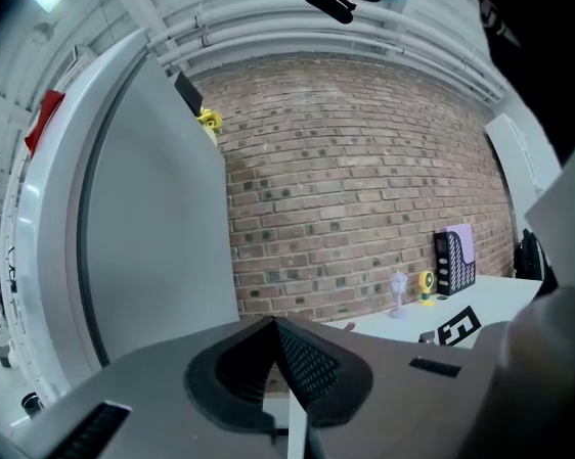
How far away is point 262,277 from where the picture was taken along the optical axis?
2.034 feet

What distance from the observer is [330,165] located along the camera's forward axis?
26.78 inches

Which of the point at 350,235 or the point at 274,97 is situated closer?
the point at 350,235

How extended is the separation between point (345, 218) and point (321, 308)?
39.8 centimetres

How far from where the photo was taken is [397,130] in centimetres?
71.5

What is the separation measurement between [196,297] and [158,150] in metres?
0.325

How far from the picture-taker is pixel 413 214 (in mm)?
650

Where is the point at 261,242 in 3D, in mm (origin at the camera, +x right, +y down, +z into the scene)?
(-110, 56, 639)

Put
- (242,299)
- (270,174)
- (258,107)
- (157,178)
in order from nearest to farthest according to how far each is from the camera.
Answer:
(157,178), (242,299), (270,174), (258,107)

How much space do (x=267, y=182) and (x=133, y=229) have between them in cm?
56.4

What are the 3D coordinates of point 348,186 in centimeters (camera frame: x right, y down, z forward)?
(27.4, -19.5, 66.6)

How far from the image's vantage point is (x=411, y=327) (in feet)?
1.406

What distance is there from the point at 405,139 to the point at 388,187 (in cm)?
37.4

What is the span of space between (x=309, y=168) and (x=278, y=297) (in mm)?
587

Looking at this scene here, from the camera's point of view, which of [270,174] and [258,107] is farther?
[258,107]

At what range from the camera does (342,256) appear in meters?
0.628

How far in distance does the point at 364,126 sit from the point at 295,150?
425 mm

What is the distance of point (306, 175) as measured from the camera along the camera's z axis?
67.4 centimetres

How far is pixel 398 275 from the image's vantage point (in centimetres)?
51.6

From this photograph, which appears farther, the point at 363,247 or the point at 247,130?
the point at 247,130

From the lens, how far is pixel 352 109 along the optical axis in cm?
73.0

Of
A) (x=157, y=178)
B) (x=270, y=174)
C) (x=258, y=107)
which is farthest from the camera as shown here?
(x=258, y=107)

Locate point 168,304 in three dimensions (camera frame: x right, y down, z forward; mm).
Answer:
(-209, 130, 209)
